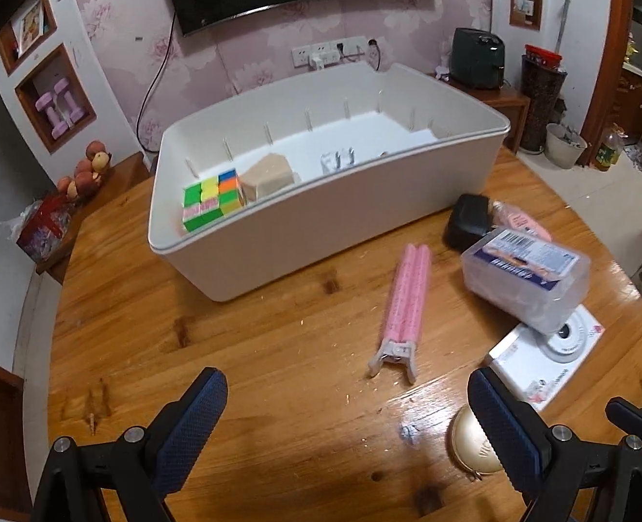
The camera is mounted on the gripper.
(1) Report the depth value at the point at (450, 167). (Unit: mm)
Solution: ~216 mm.
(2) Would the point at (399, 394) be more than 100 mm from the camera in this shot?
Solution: Yep.
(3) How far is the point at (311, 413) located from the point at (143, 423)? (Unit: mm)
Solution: ~145 mm.
